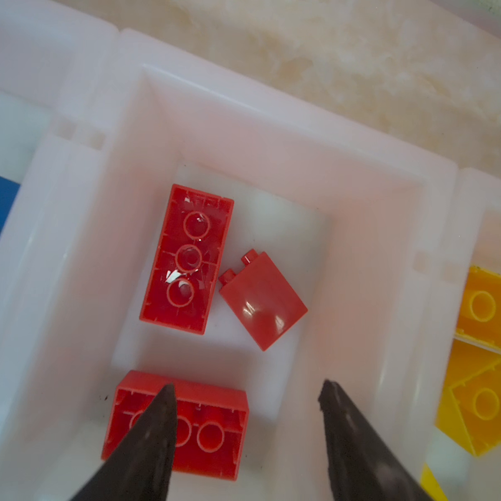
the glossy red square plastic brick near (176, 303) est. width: 32 millimetres
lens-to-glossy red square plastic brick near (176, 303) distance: 137 millimetres
